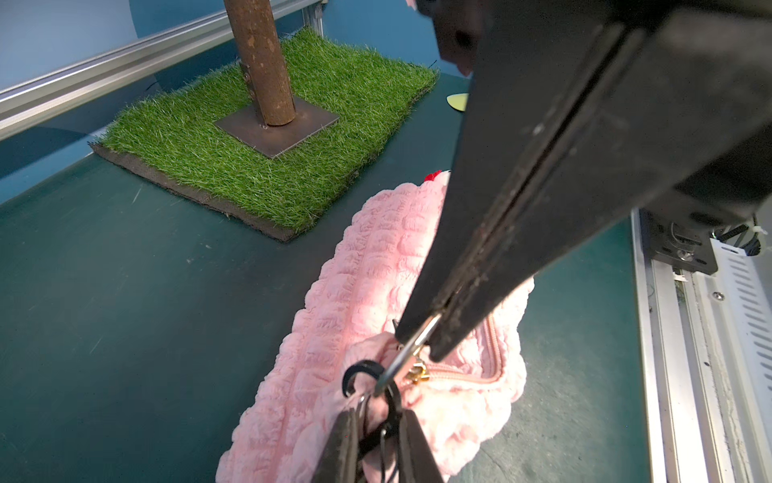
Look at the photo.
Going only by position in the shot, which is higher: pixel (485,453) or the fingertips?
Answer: the fingertips
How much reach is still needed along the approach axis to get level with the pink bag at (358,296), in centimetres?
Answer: 8.0 centimetres
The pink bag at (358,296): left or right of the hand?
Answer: left
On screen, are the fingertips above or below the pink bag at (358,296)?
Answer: below
